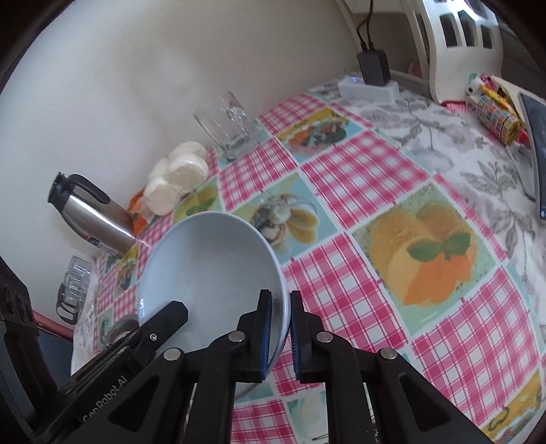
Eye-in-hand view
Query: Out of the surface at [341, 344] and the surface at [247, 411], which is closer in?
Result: the surface at [341, 344]
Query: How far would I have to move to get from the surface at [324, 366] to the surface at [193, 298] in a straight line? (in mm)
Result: 115 mm
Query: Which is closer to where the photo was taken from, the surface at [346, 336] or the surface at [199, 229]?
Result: the surface at [199, 229]
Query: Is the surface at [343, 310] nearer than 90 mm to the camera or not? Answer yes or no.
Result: no
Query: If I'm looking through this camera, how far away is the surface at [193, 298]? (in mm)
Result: 147 mm
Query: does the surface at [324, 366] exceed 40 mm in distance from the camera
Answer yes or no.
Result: yes
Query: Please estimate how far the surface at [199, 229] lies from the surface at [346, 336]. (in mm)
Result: 145 mm
